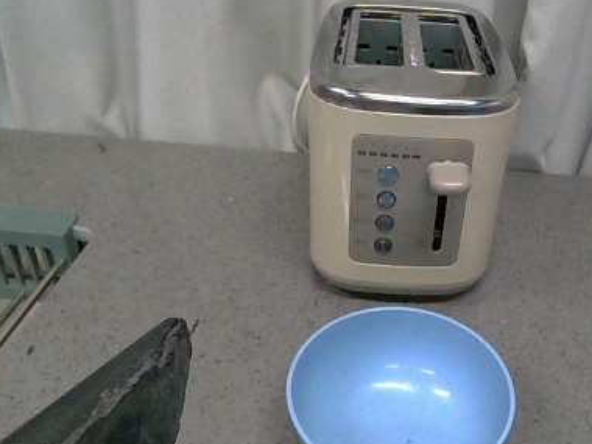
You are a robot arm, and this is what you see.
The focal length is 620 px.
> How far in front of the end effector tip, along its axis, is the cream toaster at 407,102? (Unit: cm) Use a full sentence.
Only counting the approach direction, the cream toaster at 407,102 is forward of the fingertip plane by 32 cm.
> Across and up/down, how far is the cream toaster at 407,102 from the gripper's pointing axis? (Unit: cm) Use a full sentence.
The in-plane displacement from the gripper axis to the cream toaster at 407,102 amounts to 1 cm to the right and 7 cm down.
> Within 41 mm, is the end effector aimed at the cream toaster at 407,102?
No.
